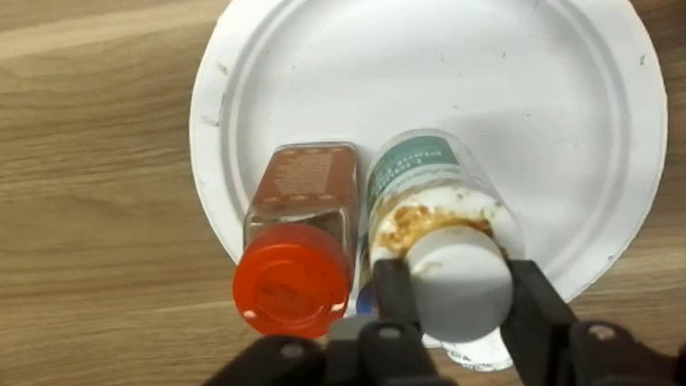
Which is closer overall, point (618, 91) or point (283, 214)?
point (283, 214)

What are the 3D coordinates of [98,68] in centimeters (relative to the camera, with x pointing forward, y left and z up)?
(32.7, 11.9, 6.0)

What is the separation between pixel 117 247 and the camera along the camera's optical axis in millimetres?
368

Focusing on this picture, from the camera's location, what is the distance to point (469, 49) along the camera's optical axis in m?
0.308

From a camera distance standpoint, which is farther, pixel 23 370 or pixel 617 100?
pixel 23 370

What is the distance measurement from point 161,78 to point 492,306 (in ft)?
0.731

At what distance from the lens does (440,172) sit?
0.188m

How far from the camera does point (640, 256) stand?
34.8cm

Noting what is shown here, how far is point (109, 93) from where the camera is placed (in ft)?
1.088

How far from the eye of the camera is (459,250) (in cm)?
15.7

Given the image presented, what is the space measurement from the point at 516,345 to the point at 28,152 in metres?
0.284

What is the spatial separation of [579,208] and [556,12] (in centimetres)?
9.7

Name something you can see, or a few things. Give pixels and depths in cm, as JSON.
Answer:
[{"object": "plate", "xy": [424, 36], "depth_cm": 30.8}, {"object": "plant-food bottle", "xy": [420, 182], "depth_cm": 18.5}]

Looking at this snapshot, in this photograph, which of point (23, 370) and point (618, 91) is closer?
point (618, 91)

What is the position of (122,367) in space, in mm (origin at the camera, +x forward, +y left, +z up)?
(404, 135, -107)

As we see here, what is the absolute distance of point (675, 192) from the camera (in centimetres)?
33.2

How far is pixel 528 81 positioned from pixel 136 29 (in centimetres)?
18.5

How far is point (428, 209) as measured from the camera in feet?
0.575
